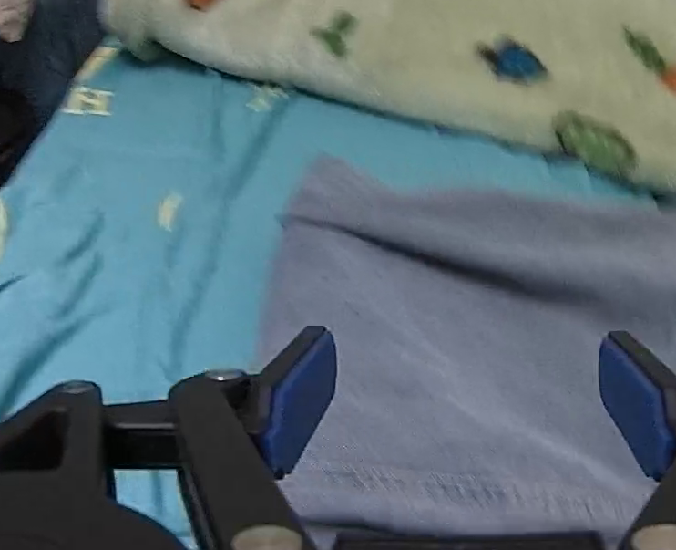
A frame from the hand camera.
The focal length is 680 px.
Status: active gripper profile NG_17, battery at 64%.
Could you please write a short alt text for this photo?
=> Gripper above fabrics on a bed
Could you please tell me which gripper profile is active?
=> The active gripper profile is NG_17.
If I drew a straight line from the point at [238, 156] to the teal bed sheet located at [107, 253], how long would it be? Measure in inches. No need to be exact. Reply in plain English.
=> Just about 6 inches.
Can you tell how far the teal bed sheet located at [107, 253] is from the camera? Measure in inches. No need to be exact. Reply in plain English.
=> 16 inches.
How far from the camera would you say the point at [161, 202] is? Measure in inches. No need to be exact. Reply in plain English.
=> Roughly 18 inches.
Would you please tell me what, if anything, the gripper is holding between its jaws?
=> Nothing, it's empty
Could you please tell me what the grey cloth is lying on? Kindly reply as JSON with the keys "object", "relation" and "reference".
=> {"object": "grey cloth", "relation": "on", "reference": "teal sheet"}
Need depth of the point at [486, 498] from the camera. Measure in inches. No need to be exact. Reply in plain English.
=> Roughly 10 inches from the viewpoint.
